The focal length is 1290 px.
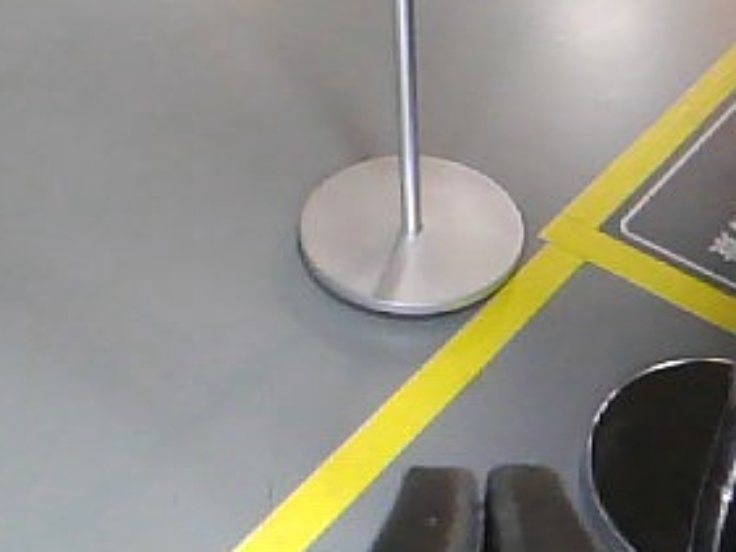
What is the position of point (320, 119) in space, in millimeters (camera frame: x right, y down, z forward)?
(-63, -216, 1773)

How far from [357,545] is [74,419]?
1.111 ft

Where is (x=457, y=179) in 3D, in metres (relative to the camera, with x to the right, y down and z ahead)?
(0.113, -0.123, 1.621)

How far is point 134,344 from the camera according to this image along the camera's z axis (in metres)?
1.462

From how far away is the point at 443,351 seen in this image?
1438 mm

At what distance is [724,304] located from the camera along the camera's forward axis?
58.52 inches

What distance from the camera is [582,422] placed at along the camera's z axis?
4.483 ft

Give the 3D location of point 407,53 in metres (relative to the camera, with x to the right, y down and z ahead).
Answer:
(0.042, -0.237, 1.366)

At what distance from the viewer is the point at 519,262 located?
1545 millimetres

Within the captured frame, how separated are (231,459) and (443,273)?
331 mm

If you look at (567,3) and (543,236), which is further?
(567,3)

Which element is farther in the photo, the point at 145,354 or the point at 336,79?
the point at 336,79

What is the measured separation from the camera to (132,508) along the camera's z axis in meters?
1.300

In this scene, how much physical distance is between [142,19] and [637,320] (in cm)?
92.5

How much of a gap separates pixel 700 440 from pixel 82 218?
31.19 inches

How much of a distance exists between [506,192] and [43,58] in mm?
713

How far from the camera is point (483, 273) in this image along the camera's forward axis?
58.70 inches

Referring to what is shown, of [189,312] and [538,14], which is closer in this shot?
[189,312]

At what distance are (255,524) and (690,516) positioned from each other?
420mm

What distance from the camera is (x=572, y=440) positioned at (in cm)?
134.6

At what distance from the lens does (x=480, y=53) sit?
189.7 cm
